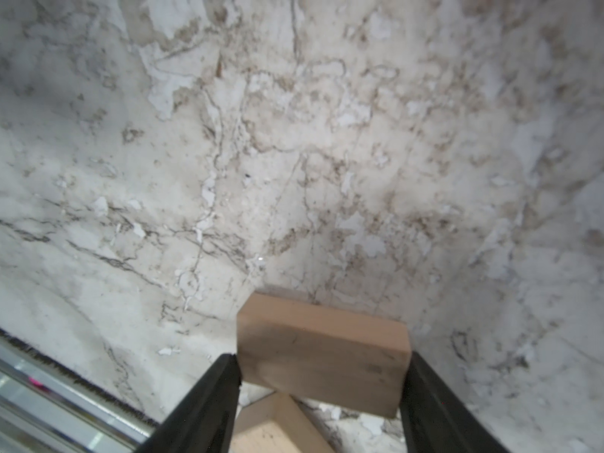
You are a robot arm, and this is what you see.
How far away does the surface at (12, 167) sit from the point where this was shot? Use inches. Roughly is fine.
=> around 4 inches
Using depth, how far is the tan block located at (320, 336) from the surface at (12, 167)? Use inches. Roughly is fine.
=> around 6 inches
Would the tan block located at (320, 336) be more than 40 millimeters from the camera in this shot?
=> yes
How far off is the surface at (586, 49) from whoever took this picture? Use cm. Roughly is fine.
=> around 6 centimeters
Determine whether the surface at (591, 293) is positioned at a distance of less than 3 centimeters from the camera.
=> no
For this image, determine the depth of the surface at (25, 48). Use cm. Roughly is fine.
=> around 9 centimeters
